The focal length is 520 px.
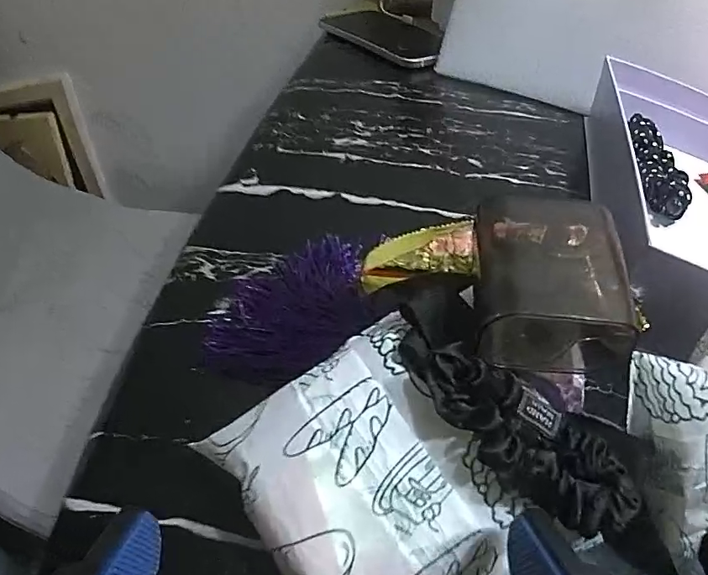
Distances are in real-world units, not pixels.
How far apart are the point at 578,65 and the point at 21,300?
68.5 centimetres

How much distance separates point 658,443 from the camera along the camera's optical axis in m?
0.129

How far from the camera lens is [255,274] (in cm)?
23.7

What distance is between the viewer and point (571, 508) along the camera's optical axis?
0.111 meters

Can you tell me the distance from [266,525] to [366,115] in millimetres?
286

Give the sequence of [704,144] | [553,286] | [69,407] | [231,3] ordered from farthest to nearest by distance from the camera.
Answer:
[231,3], [69,407], [704,144], [553,286]

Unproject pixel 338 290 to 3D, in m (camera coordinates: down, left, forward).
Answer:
(0.001, 0.007, 0.227)

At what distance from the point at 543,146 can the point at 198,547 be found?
0.311m

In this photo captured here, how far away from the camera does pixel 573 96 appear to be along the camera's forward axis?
1.176ft

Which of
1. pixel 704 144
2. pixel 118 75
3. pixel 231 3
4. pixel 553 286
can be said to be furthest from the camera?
pixel 118 75

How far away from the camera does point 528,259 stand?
0.131m

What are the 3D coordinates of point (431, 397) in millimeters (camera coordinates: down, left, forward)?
(27, -19, 126)

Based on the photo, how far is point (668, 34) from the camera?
1.002 ft

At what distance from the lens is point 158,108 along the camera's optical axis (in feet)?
2.324

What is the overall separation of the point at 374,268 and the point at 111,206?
2.204 ft

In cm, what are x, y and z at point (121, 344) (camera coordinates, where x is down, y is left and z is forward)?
(6.0, 27.1, 55.8)

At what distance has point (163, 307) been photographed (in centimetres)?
22.6

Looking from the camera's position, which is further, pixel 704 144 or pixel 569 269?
pixel 704 144

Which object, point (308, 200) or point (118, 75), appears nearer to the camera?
point (308, 200)

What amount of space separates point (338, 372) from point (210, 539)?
0.077 metres

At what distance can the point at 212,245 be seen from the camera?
0.254 metres

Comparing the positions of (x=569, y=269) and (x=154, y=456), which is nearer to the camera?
(x=569, y=269)

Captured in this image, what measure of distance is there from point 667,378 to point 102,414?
0.205m
